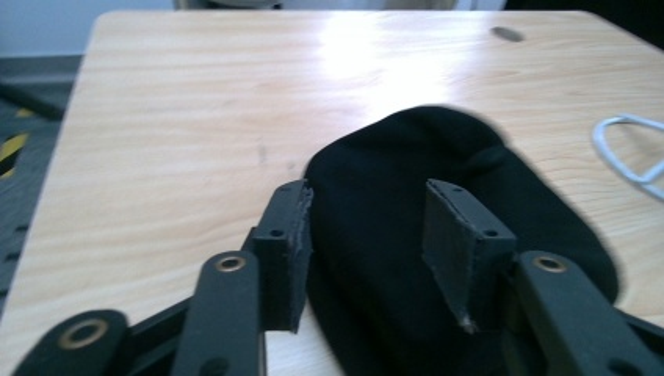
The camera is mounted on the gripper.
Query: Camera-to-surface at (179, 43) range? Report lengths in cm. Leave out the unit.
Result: 37.7
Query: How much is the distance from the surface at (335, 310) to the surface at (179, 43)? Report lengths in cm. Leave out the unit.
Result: 34.2
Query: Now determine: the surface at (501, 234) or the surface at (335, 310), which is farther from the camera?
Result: surface at (335, 310)
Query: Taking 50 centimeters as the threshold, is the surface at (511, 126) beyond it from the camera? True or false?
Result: False
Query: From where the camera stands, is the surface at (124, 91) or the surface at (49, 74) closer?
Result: surface at (124, 91)
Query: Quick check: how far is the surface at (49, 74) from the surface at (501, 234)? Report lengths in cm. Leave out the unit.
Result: 146.6
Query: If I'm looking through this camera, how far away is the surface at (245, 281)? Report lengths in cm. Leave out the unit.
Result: 6.3
